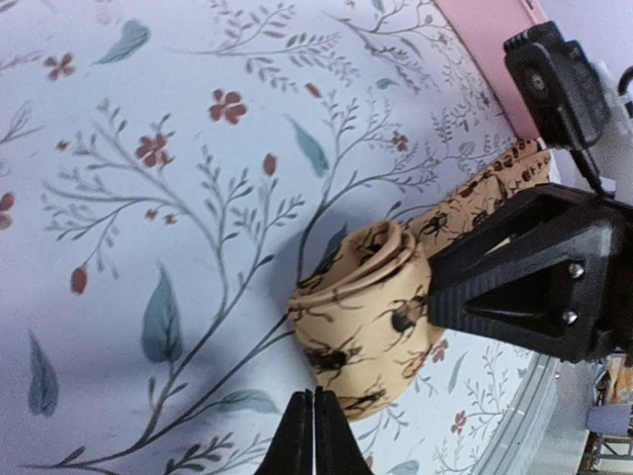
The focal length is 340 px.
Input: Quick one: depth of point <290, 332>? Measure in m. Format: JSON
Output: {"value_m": 0.126}
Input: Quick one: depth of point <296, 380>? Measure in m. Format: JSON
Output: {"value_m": 0.124}
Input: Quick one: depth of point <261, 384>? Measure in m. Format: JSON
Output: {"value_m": 0.115}
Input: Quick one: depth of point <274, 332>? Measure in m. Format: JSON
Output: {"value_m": 0.122}
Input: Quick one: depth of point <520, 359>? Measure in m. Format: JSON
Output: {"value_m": 0.257}
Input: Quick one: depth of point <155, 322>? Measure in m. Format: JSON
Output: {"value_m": 0.098}
